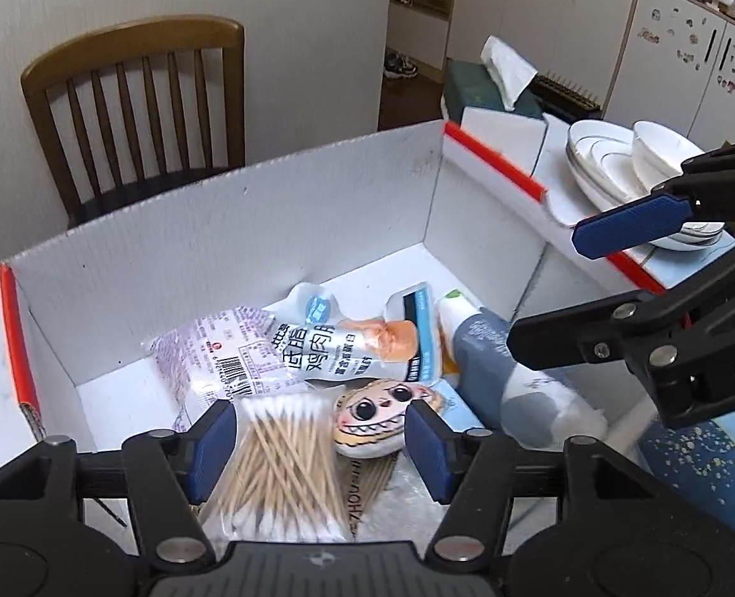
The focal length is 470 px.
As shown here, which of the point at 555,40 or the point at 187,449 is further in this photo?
the point at 555,40

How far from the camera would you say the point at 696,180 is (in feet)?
0.51

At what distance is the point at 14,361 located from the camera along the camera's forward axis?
0.14 meters

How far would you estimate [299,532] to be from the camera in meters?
0.15

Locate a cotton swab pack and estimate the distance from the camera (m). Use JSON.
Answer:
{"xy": [280, 470], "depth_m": 0.173}

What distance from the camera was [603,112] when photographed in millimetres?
1885

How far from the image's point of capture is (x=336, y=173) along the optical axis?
0.27 m

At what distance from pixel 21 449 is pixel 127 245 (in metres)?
0.14

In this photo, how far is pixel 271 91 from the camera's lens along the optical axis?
42.82 inches

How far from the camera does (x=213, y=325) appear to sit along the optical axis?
237mm

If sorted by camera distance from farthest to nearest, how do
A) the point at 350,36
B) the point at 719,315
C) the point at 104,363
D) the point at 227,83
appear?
the point at 350,36
the point at 227,83
the point at 104,363
the point at 719,315

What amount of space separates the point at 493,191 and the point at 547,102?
2050 millimetres

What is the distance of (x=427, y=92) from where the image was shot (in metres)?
2.49

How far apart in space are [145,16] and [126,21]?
40mm

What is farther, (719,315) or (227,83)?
(227,83)

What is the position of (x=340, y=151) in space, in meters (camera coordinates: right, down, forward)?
(-0.014, -0.085, 0.264)

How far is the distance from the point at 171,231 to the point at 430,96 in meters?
2.51

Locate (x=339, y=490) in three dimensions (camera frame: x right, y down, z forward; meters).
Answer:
(-0.010, 0.074, 0.173)
